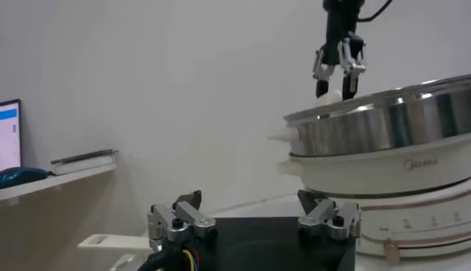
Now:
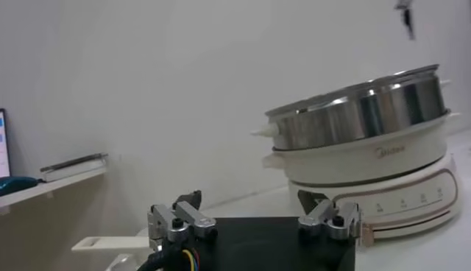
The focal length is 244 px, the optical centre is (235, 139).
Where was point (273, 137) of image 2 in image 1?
[291, 142]
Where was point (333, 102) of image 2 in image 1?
[358, 109]
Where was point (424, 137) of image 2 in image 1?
[459, 150]
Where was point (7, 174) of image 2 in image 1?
[18, 165]
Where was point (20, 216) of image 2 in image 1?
[27, 207]
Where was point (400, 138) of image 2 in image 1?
[433, 151]
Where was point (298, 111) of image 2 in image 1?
[319, 117]
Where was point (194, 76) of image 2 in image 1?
[210, 77]
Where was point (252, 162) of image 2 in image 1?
[264, 167]
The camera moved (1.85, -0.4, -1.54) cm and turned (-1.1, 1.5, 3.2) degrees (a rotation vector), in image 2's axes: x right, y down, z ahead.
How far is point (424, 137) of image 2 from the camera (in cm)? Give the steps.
Match in image 1: (459, 150)
Lens distortion: small
Without the rotation = (459, 150) rotated by (1.1, -1.5, -3.2) degrees = (448, 133)
Disparity in x = 448 - 424 = 24 px
Pixels from centre = 448 - 235 = 213 px
Depth = (focal length * move right - pixels from centre * move ahead) / disparity = (244 * 1.85 - 213 * (-1.54)) / 24 = (451.4 - (-328.02)) / 24 = 779.42 / 24 = 32.5 cm
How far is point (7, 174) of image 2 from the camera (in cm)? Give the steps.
Match in image 1: (18, 165)
Lens distortion: small
Without the rotation = (18, 165) rotated by (1.1, -1.5, -3.2) degrees = (9, 173)
Disparity in x = 9 - 7 = 2 px, too small to triangulate
Depth ~ 70.9 cm
